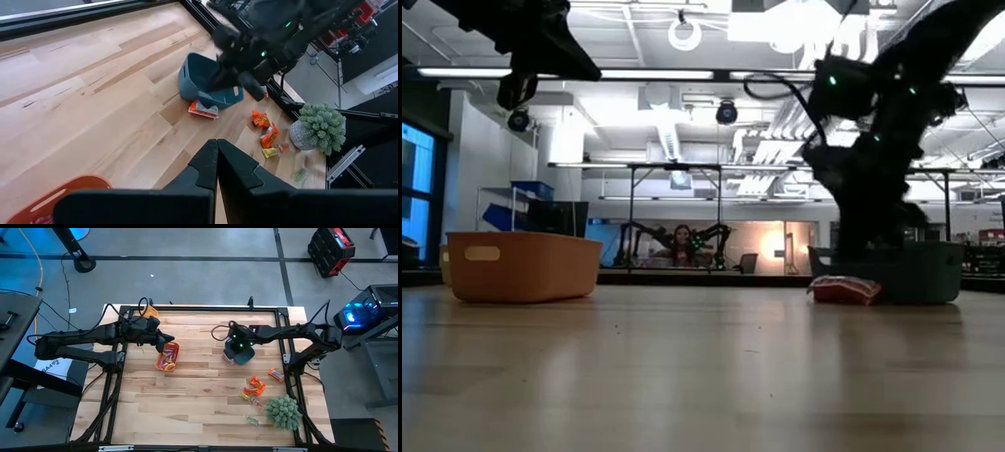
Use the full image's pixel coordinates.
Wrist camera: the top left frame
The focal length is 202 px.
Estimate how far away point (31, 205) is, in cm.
19.9
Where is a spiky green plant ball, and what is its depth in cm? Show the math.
Pixel: (320, 127)
Edge pixels: (311, 142), (334, 110)
Span in the image = sqrt((334 - 311)^2 + (142 - 110)^2) = 39 px
Physical span: about 11.1 cm
Distance from the camera = focal length * physical span / span in the image = 202 * 11.1 / 39 = 57.5 cm
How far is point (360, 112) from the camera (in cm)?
58.0
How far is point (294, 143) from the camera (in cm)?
60.3
